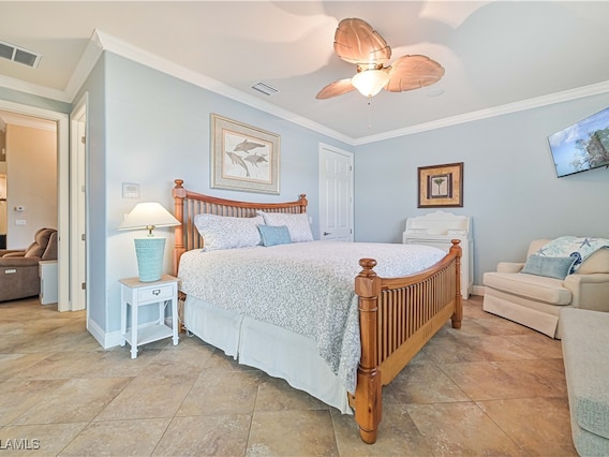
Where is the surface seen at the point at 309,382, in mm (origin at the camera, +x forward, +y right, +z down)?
(1681, 32, 956)

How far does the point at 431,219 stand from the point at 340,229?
1.61m

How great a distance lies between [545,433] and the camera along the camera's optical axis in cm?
141

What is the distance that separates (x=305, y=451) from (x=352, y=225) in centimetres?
445

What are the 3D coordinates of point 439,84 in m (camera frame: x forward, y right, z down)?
(3.15, 1.58, -1.69)

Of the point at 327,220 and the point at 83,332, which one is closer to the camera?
the point at 83,332

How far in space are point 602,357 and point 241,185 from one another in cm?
340

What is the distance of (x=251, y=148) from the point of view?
11.9 feet

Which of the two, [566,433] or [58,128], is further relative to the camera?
[58,128]

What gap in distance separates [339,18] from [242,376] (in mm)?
2818

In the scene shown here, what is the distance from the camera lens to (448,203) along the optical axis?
14.4 ft

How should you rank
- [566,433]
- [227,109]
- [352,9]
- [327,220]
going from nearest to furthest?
[566,433] → [352,9] → [227,109] → [327,220]

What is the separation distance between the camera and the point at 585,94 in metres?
3.26

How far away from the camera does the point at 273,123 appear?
12.9ft

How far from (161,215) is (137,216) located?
7.1 inches

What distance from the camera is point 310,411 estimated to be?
1.62 meters

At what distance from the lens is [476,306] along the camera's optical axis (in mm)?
3561

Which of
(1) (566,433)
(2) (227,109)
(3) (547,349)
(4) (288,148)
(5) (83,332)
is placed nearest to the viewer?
(1) (566,433)

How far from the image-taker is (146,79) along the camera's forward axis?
106 inches

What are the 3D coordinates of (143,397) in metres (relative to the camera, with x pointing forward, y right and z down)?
(1.76, -1.04, 1.09)

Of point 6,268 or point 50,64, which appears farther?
point 6,268

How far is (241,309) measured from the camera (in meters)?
2.08

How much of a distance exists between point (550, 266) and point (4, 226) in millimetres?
10537
